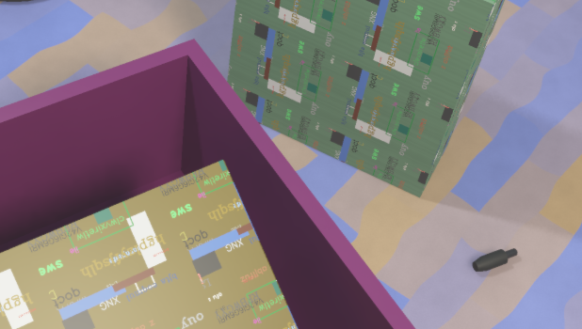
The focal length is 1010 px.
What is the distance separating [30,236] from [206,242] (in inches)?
7.11

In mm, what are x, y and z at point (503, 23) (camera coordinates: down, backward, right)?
(-119, -853, 179)

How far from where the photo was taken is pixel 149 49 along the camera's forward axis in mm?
785

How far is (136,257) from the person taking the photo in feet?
1.709

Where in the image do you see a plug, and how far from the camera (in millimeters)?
(493, 259), 691 millimeters

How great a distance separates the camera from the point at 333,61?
0.671 meters

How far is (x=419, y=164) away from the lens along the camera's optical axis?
0.703 metres

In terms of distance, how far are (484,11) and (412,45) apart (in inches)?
2.33

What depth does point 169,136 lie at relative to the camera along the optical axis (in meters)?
0.676

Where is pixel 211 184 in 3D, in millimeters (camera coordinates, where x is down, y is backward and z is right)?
(11, -543, -43)

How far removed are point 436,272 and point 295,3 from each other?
0.676 feet

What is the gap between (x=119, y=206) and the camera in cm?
52.2

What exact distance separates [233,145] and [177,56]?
0.064 meters

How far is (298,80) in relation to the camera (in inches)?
27.55

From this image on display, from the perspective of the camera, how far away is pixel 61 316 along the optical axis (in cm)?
50.2
